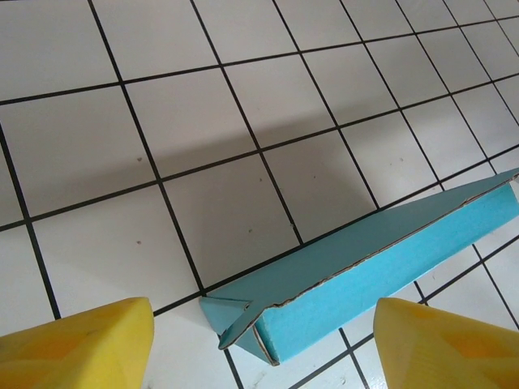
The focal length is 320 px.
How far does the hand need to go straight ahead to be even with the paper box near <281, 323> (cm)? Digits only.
3.3
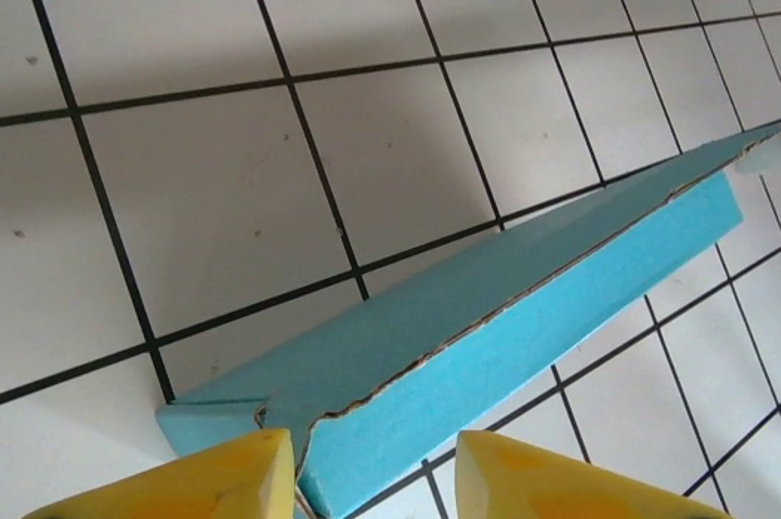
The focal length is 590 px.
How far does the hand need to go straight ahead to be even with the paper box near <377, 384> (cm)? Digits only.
2.6
